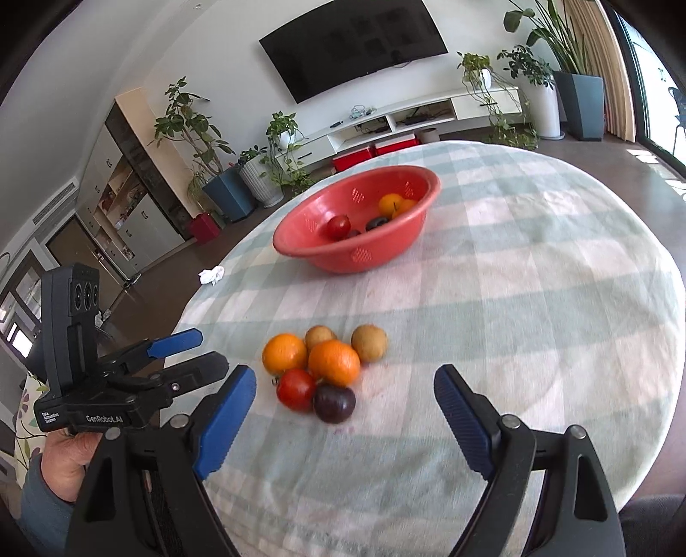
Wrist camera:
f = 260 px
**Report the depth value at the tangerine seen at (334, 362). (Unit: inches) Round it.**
The tangerine seen at (334, 362) is at a depth of 7 in.

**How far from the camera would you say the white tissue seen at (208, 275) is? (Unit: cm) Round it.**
Relative to the camera, the white tissue seen at (208, 275) sits at a depth of 43 cm.

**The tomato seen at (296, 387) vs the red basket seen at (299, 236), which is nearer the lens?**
Measured from the camera, the closer of the tomato seen at (296, 387) and the red basket seen at (299, 236) is the tomato.

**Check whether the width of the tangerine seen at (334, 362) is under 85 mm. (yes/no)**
Yes.

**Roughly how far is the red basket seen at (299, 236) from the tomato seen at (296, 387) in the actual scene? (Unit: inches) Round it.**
The segment joining the red basket seen at (299, 236) and the tomato seen at (296, 387) has a length of 8 in.

